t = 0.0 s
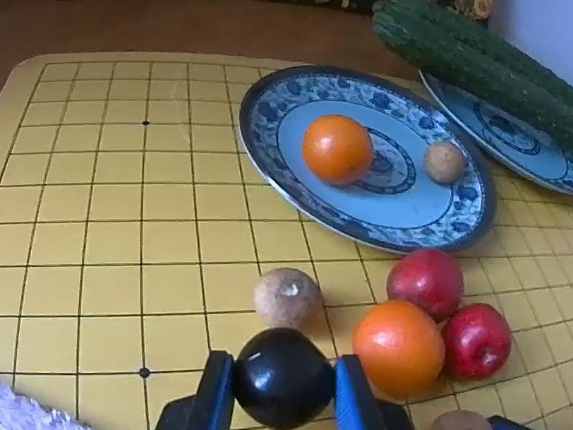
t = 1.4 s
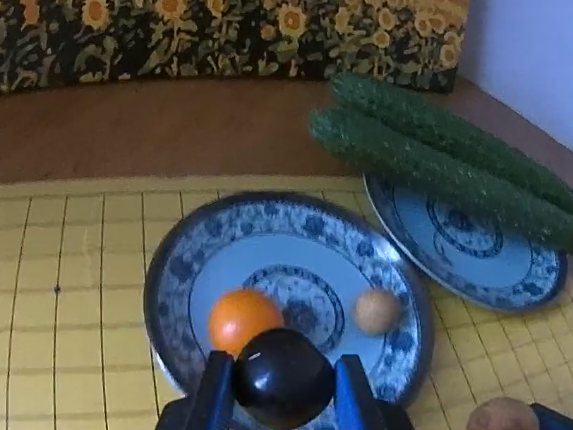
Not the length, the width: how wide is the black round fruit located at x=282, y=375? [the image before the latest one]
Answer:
2.8 cm
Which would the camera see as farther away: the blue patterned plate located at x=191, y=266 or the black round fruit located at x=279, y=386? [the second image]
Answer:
The blue patterned plate
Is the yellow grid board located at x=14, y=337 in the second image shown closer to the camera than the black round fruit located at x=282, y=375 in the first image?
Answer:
No
